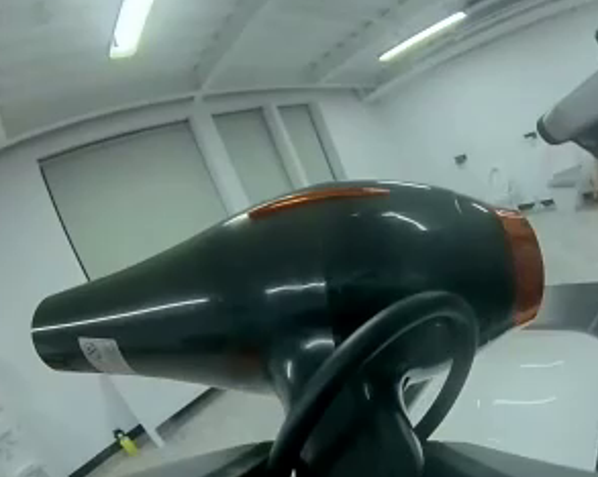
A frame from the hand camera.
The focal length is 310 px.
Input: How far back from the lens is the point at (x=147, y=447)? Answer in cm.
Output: Close to 182.6 centimeters.
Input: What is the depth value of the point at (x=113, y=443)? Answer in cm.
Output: It's about 189.5 centimeters away.
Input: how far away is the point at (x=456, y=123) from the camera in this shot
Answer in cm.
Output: Somewhere near 376.2 centimeters.
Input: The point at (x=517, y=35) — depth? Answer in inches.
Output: 111.9 inches from the camera.
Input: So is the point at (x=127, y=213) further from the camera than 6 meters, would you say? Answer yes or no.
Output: No
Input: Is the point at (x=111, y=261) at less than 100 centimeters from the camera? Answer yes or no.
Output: No
